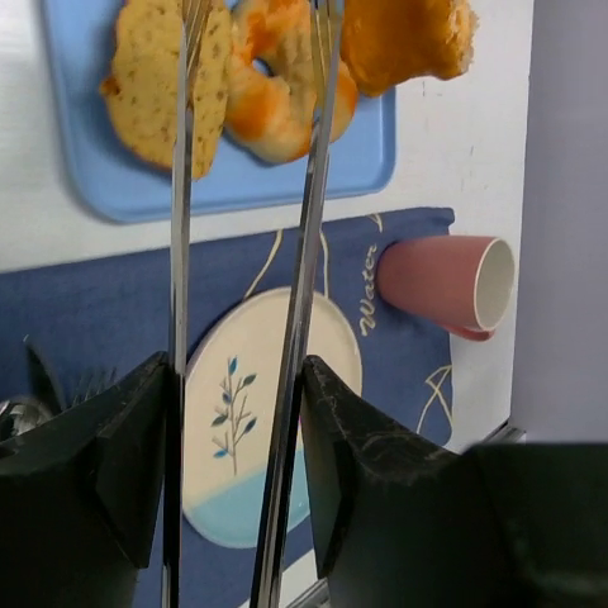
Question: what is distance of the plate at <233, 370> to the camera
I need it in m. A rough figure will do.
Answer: In this image, the depth of the plate at <233, 370> is roughly 0.36 meters.

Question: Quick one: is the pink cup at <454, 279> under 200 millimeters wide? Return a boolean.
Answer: True

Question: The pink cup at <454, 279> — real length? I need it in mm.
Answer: The true length of the pink cup at <454, 279>, not its pixel size, is 119 millimeters.

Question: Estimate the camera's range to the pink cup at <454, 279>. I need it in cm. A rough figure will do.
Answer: The pink cup at <454, 279> is at a depth of 41 centimeters.

